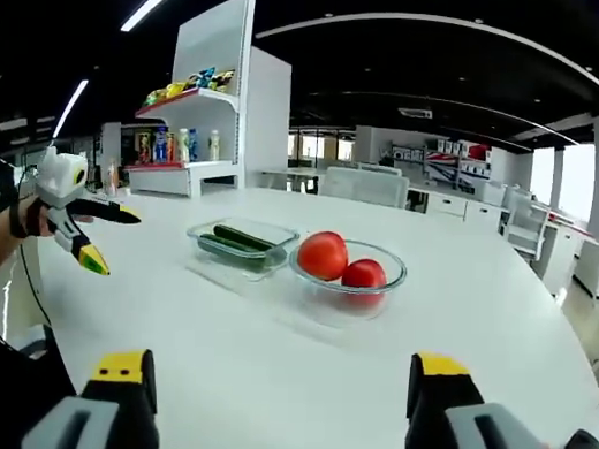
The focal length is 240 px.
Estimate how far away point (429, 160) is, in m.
6.54
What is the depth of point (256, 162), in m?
3.07
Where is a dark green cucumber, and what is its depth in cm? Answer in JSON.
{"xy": [222, 231], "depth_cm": 48.7}
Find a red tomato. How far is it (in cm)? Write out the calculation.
Location: (321, 252)
Endpoints: (297, 256), (347, 256)
Apparent span = 347 - 297 = 50 px
Physical span ≈ 6.8 cm
Distance = focal length × physical span / apparent span = 240 × 6.8 / 50 = 32.6 cm
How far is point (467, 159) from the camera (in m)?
5.93
